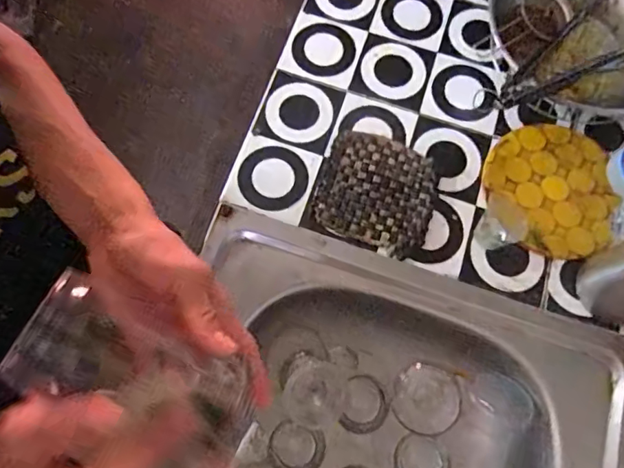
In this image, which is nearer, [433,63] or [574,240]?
[574,240]

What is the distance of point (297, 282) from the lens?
0.602 metres

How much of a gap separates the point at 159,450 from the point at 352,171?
1.422ft

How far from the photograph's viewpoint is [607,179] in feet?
2.063

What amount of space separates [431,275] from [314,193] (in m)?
0.168

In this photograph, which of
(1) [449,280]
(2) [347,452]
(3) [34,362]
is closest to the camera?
(3) [34,362]

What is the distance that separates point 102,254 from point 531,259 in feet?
1.585

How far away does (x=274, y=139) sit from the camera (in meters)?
0.647

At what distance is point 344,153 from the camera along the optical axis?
2.099 ft

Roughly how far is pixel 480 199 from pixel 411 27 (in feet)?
0.864

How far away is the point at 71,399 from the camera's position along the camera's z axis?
0.266 metres

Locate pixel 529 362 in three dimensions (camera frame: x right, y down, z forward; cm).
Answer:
(24.3, 14.2, 58.3)

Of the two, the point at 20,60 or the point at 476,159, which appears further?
the point at 476,159

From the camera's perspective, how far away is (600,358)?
0.572 m

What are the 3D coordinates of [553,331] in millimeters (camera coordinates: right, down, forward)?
(270, 108, 580)

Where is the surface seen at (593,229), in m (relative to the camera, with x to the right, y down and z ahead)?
(0.338, -0.006, 0.616)

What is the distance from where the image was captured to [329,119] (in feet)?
2.145

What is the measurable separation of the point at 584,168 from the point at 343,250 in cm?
31.9

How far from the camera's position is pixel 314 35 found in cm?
68.9

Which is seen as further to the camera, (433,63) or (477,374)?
(433,63)

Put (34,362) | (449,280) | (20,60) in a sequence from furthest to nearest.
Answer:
(449,280)
(20,60)
(34,362)

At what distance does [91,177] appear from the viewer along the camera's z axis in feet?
1.167

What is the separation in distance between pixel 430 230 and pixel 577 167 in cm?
20.4
